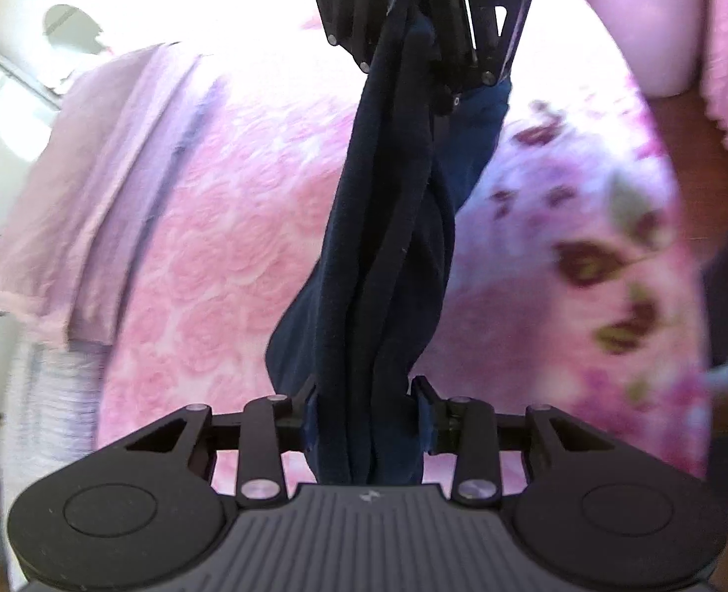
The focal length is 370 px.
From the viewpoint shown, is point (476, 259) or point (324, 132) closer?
point (476, 259)

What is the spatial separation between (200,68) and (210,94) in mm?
99

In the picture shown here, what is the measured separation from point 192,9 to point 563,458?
1457 mm

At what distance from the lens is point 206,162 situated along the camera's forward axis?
0.676 metres

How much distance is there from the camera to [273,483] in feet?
0.206

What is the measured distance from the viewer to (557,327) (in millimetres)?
239

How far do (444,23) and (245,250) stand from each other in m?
0.421

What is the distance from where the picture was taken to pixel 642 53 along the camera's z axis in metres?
0.269

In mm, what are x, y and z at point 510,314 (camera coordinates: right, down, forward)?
(111, 14, 262)

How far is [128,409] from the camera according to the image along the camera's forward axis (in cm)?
51.3

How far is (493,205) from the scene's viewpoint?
0.303m

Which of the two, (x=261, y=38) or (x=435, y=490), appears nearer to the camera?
(x=435, y=490)

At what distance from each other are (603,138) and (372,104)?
26.9 centimetres

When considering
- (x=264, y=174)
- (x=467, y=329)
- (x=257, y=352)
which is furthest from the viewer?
(x=264, y=174)

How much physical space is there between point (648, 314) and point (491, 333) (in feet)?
0.405

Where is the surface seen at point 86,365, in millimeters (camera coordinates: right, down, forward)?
(-546, 134, 558)

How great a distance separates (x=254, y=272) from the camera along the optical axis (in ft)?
1.501

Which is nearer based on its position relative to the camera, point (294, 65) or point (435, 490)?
point (435, 490)

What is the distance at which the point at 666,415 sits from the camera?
0.173m

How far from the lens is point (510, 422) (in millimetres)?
92

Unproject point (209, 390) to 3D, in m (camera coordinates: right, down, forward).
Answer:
(-0.196, 0.119, 0.423)

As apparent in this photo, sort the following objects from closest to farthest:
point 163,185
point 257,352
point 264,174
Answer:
point 257,352 → point 264,174 → point 163,185

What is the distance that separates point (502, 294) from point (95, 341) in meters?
0.709
